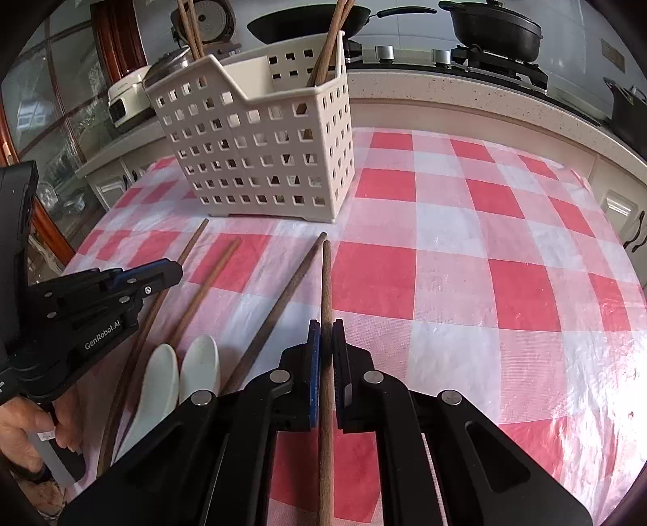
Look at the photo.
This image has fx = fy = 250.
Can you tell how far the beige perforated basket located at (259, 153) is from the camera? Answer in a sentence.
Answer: It's roughly 16.2 centimetres from the lens.
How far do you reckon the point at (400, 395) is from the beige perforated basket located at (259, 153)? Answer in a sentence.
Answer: They're about 16.9 centimetres apart.
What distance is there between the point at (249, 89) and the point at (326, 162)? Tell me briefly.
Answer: roughly 9.5 centimetres
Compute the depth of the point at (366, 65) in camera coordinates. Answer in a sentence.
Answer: It's roughly 31.8 centimetres from the lens.
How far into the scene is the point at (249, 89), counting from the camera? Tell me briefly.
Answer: 15.5 centimetres.
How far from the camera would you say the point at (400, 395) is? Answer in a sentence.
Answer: It's roughly 6.8 centimetres from the lens.
